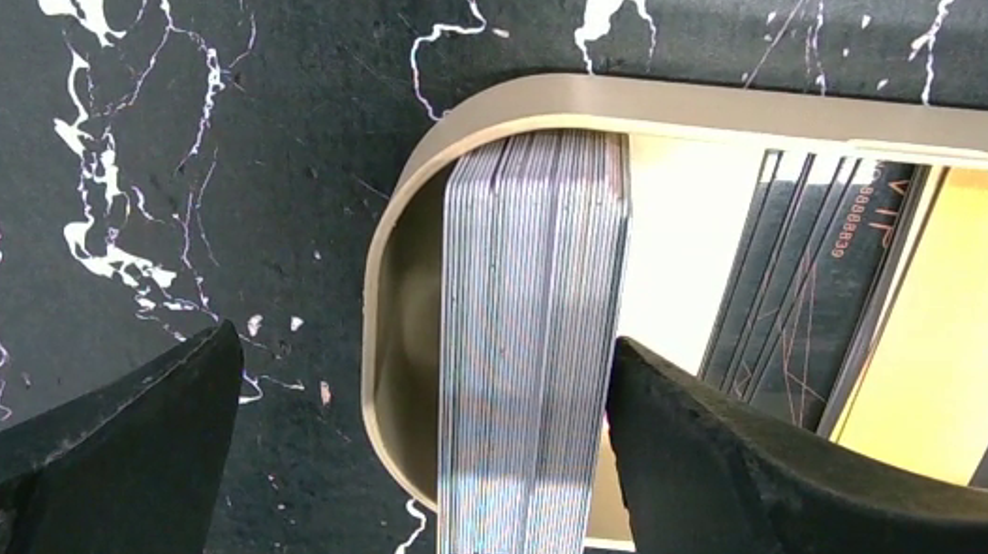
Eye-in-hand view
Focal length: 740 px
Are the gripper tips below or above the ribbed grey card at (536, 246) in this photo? below
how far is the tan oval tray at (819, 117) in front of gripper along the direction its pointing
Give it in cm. 2.7
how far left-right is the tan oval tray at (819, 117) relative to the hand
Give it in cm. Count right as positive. 7.5
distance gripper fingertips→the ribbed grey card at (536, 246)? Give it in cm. 3.9
